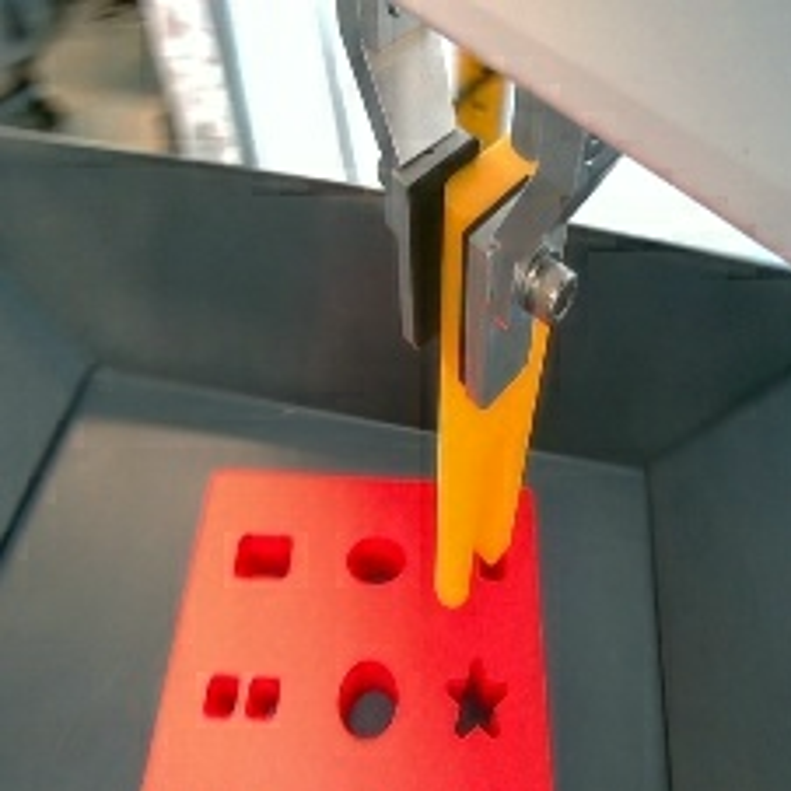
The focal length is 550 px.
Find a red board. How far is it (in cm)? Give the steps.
Position in the image: (323, 726)
Edges: (166, 684), (544, 684)
Apparent size = 544 − 166 = 378 px
Actual size ≈ 22.8 cm
Depth = focal length × actual size ÷ apparent size = 550 × 22.8 ÷ 378 = 33.2 cm
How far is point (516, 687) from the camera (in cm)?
33.4
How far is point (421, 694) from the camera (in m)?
0.330
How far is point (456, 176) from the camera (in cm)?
13.7
